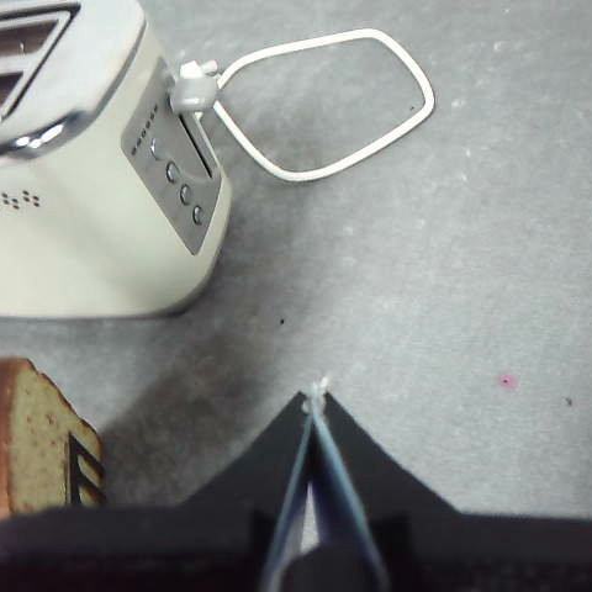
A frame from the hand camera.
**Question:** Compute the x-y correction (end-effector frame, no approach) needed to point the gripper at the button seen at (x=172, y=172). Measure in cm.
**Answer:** left: 10.0, then up: 1.4

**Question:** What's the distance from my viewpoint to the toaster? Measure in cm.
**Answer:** 31.8

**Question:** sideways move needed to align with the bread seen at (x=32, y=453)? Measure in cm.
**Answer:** left: 14.0

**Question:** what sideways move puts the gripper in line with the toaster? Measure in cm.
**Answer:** left: 14.0

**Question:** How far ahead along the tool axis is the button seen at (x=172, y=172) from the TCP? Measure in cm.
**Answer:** 26.1

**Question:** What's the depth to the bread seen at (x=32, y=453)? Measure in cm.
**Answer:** 27.0

